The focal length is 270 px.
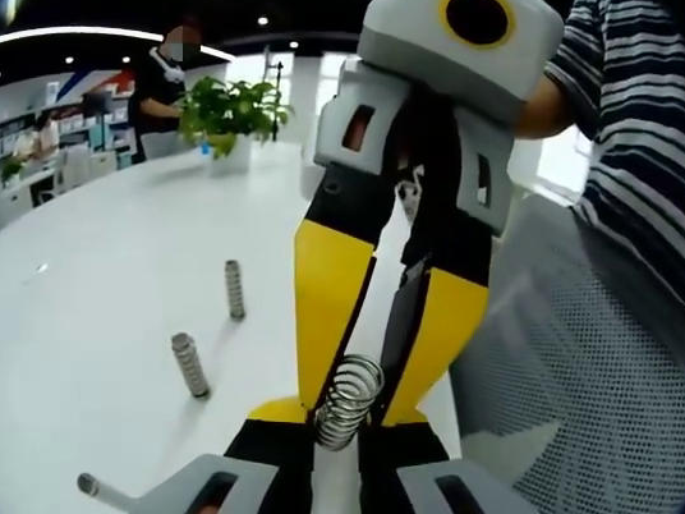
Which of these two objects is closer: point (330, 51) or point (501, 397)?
point (501, 397)

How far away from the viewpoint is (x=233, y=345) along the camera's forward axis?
0.205m

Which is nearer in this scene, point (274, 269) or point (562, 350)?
point (562, 350)

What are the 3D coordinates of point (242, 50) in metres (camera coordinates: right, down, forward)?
(-1.813, -3.769, 3.623)

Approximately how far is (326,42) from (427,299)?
5.134m

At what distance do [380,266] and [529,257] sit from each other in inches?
7.54

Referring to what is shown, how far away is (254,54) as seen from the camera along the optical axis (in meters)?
3.751

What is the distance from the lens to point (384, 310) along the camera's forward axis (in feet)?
0.896

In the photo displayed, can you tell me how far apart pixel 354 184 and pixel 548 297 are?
19.2 cm

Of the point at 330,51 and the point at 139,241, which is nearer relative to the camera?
the point at 139,241

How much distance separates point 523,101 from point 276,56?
17.087ft

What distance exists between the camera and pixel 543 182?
110.97 inches

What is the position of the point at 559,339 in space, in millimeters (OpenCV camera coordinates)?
(158, 58, 144)

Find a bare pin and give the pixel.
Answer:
[101, 490]

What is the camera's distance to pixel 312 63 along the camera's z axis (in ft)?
12.606

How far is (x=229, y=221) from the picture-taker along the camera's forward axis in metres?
0.433

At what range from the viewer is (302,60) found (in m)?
3.823

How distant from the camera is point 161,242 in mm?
344
